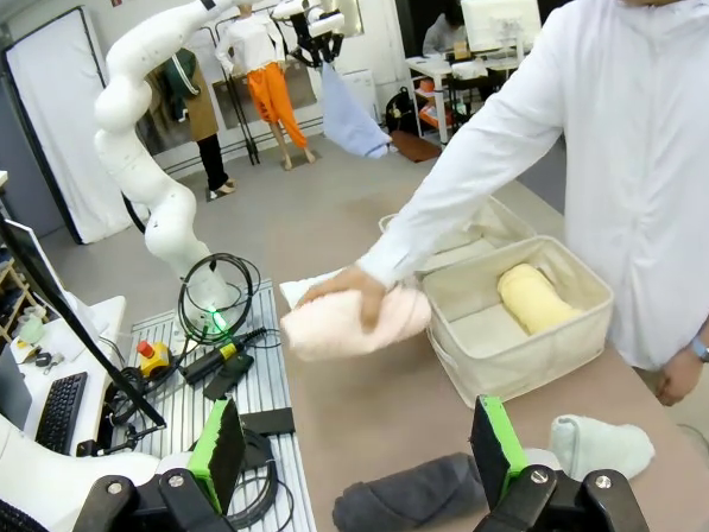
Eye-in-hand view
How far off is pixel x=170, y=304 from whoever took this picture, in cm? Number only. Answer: 260.9
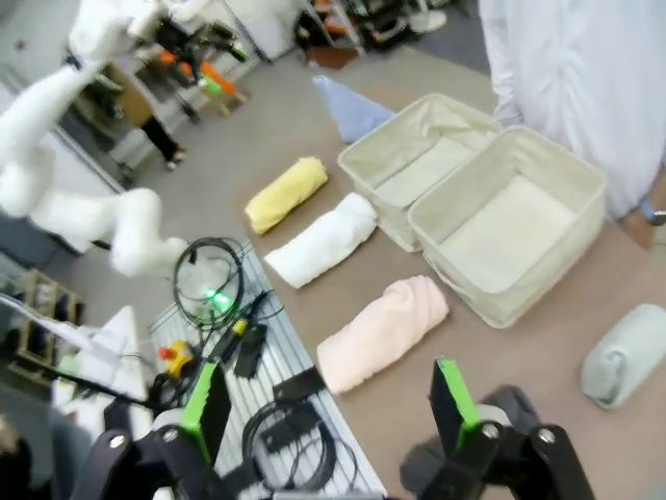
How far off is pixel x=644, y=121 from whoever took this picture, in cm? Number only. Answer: 41.8
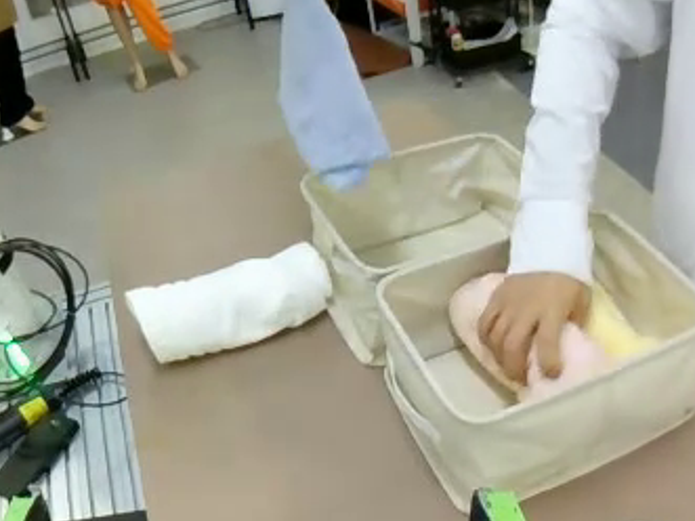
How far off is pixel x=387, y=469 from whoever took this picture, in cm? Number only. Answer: 74.0
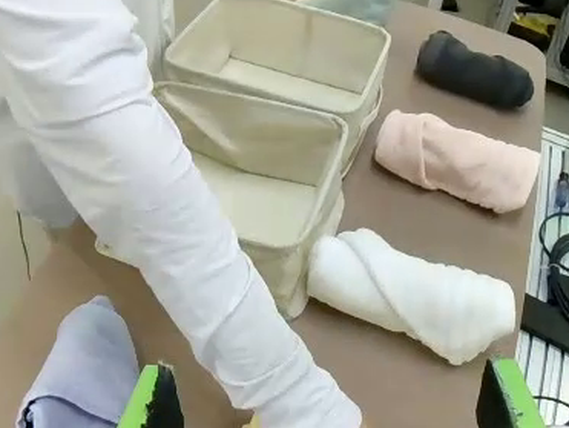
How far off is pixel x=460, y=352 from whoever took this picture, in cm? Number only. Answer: 59.0
